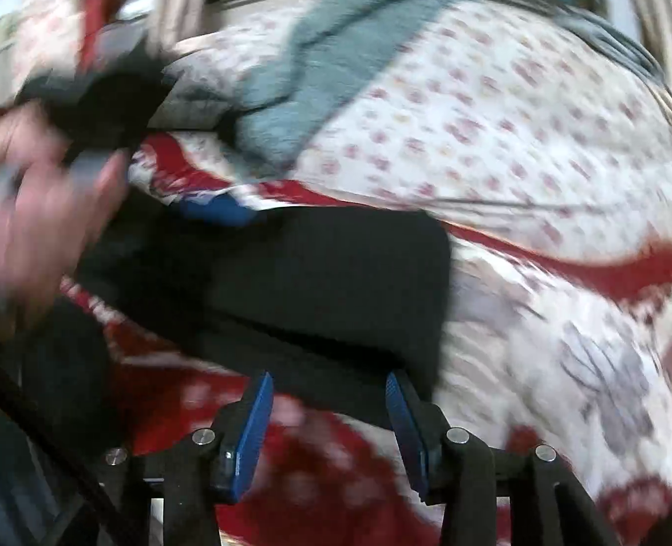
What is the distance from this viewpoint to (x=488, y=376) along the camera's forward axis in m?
0.172

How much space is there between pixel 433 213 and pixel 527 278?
0.765ft

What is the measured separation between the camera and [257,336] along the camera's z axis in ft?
0.545

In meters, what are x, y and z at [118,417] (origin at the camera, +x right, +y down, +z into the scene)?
(-0.137, 0.087, 0.139)

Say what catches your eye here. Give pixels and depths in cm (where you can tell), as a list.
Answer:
- grey-blue blanket [323, 64]: 55.4 cm
- bed [496, 113]: 47.9 cm
- black pants [283, 276]

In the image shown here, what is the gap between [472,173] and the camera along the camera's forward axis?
0.479 metres

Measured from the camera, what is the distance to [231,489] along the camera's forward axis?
0.057 m

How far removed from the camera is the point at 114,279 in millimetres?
197

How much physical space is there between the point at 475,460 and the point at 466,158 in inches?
20.95

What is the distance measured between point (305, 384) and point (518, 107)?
24.66 inches

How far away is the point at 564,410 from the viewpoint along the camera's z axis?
0.459 feet

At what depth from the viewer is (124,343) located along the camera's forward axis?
177 mm

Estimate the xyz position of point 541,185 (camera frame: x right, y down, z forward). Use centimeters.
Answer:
(36.6, -16.4, 44.1)

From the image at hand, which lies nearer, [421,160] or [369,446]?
[369,446]

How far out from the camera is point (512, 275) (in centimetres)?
30.8

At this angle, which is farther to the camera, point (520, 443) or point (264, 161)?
point (264, 161)

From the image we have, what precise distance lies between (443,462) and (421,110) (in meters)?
0.595

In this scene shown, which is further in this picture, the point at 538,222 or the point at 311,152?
the point at 311,152
